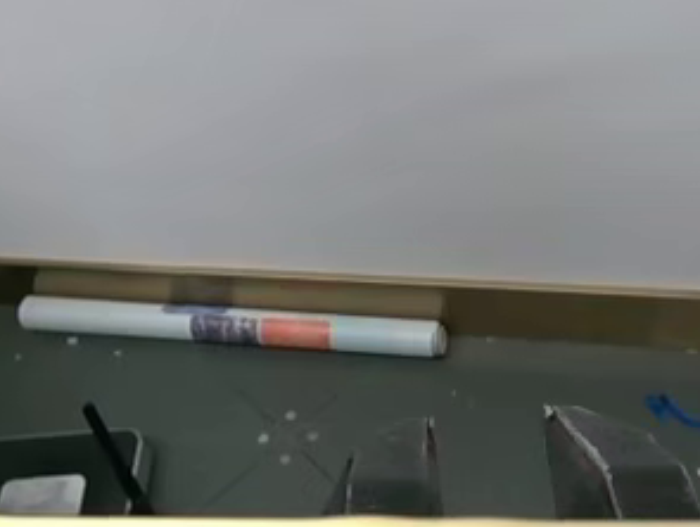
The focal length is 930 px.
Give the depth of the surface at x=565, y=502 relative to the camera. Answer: Seen from the camera, the surface at x=565, y=502 lies at a depth of 92 mm.
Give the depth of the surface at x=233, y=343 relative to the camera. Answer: Seen from the camera, the surface at x=233, y=343 lies at a depth of 1233 mm.
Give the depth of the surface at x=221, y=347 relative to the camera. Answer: Seen from the camera, the surface at x=221, y=347 lies at a depth of 1239 mm.
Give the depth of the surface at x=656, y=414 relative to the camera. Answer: Seen from the camera, the surface at x=656, y=414 lies at a depth of 1062 mm.
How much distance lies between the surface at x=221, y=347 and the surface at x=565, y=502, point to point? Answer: In the real scene, the surface at x=221, y=347 and the surface at x=565, y=502 are separated by 1166 mm, point to point.
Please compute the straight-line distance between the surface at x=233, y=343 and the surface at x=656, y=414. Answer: The direct distance between the surface at x=233, y=343 and the surface at x=656, y=414 works out to 545 mm.
